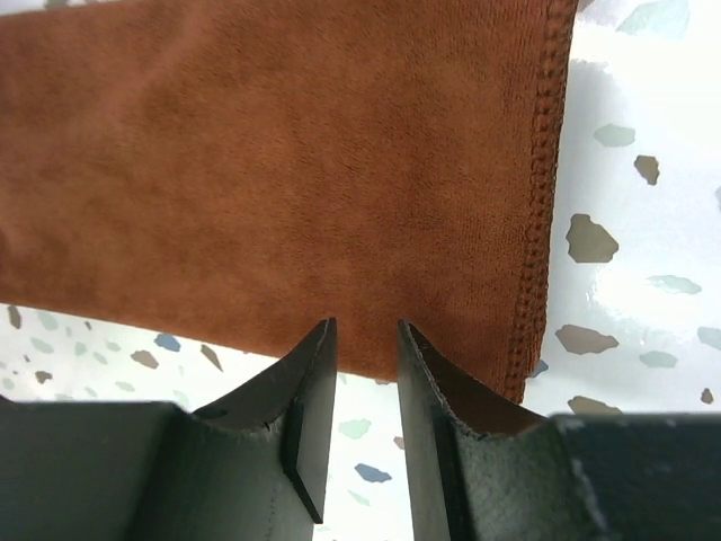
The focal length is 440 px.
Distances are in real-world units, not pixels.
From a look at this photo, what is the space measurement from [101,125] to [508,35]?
173 mm

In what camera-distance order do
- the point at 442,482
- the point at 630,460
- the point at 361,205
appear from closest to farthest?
1. the point at 630,460
2. the point at 442,482
3. the point at 361,205

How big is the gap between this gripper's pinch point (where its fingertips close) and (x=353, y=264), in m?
0.032

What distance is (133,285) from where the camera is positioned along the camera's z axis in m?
0.218

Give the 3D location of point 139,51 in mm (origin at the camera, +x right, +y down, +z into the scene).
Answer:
(-95, -93, 180)

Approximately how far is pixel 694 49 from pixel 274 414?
14.9 cm

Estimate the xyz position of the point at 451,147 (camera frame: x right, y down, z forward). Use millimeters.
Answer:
(27, -43, 145)

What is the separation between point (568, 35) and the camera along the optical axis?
123 millimetres

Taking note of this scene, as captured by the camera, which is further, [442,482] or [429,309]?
[429,309]

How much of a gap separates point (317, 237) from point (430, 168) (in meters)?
0.052

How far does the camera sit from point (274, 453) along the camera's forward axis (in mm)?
57

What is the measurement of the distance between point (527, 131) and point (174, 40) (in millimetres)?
138

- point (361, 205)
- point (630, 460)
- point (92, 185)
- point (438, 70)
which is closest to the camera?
point (630, 460)

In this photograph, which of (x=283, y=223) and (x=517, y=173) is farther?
(x=283, y=223)

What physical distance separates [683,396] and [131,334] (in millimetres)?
275

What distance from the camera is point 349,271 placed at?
0.567 feet

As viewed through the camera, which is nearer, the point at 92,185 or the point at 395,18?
the point at 395,18

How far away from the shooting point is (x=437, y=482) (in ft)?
0.212

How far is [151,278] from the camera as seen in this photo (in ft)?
0.697

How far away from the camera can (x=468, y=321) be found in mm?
160

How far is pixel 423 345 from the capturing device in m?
0.117

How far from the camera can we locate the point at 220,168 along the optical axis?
0.586ft

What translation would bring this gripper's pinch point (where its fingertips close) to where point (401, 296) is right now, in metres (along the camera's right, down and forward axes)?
(0.014, -0.010, 0.019)

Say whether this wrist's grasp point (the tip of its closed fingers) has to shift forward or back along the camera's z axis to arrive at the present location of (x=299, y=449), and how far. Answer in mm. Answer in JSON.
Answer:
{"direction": "back", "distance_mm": 75}

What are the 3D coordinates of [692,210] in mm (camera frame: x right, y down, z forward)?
(102, -21, 139)

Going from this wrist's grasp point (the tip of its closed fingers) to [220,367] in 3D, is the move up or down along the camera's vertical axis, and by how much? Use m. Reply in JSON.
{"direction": "down", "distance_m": 0.032}
